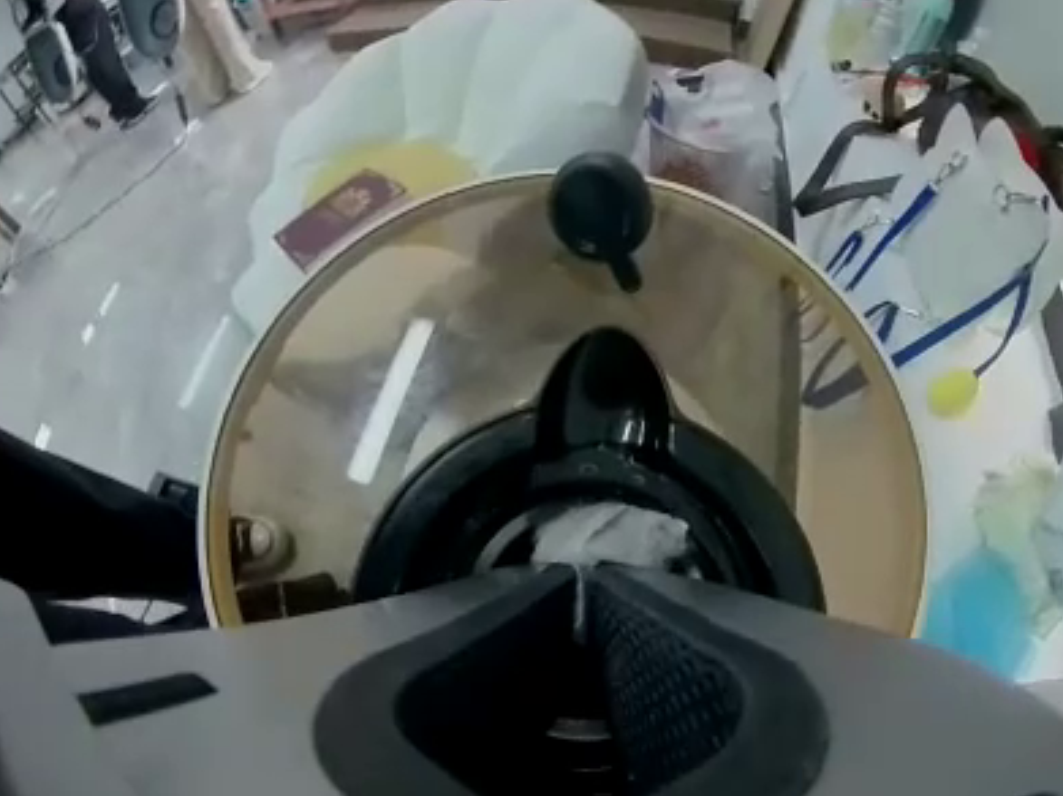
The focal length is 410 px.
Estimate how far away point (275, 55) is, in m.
1.630
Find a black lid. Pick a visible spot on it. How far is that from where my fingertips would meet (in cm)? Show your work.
Where the fingertips would meet: pixel (556, 560), depth ≈ 10.7 cm
Black lid: pixel (599, 207), depth ≈ 32.5 cm
Forward = object depth - fingertip depth = 32.5 - 10.7 = 21.8 cm
Right of the fingertips ≈ 2.1 cm
Down from the fingertips ≈ -18.4 cm
Straight-line distance = √(forward² + right² + down²) = √(21.8² + 2.1² + (-18.4)²) = 28.6 cm
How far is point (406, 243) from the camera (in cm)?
41.0
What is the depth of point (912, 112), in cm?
54.9
